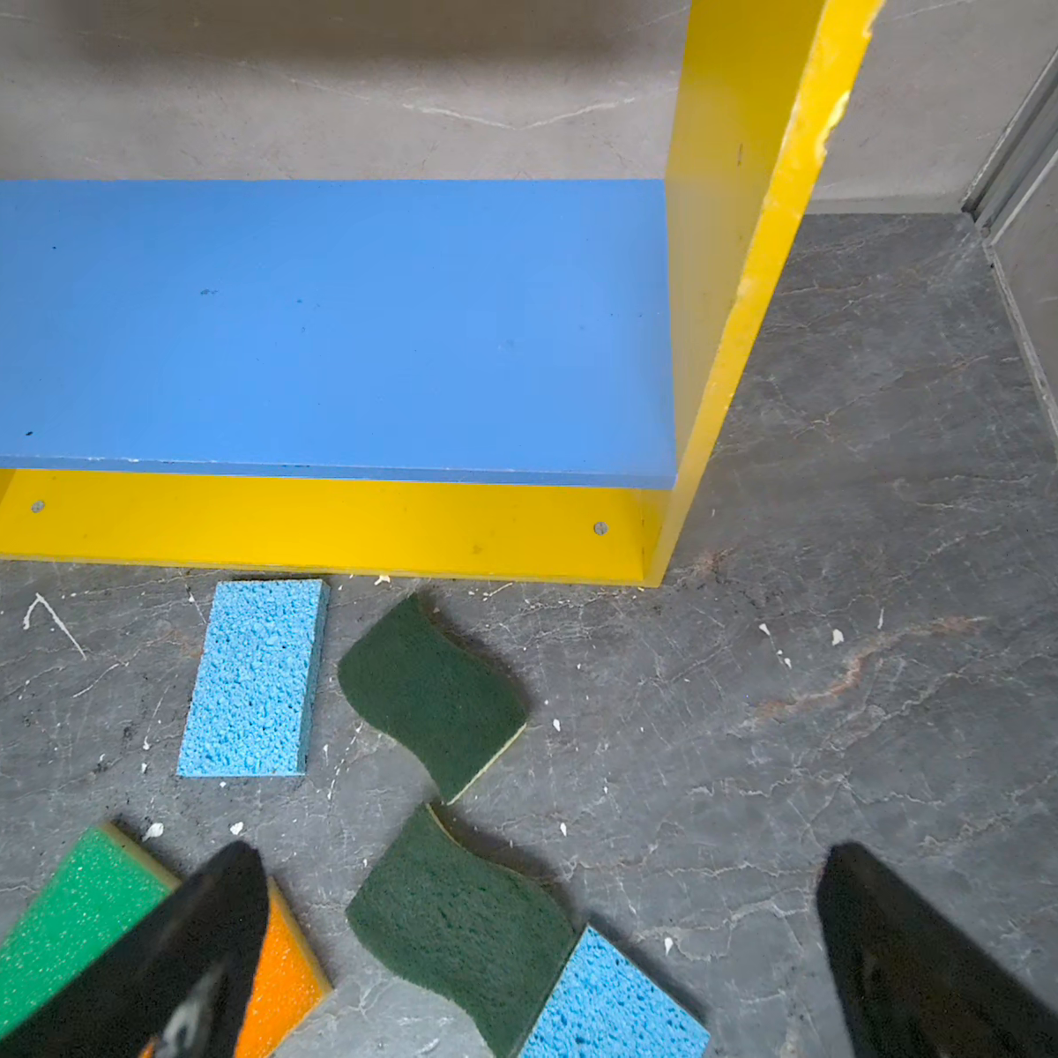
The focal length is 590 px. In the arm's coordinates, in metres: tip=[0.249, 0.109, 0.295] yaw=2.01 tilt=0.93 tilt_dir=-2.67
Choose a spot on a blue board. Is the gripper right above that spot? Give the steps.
Blue board: at (238, 320)
Where the gripper would land: (557, 850)
Error right in the picture ~ -0.175 m
Error up in the picture ~ 0.256 m
Picture right, in the arm's axes = (cos(yaw), sin(yaw)) = (cos(2.01), sin(2.01)) = (-0.425, 0.905)
Picture up, in the arm's axes = (-sin(yaw), cos(yaw)) = (-0.905, -0.425)
Move = error right * picture right + error up * picture up = -0.175 * (-0.425, 0.905) + 0.256 * (-0.905, -0.425) = (-0.157, -0.267) m
Target = tip + move = (0.249, 0.109) + (-0.157, -0.267) = (0.092, -0.158) m
Distance to move = sqrt((-0.157)**2 + (-0.267)**2) = 0.310 m
Lined up (within 0.02 m)? 0.310 >= 0.02, so no
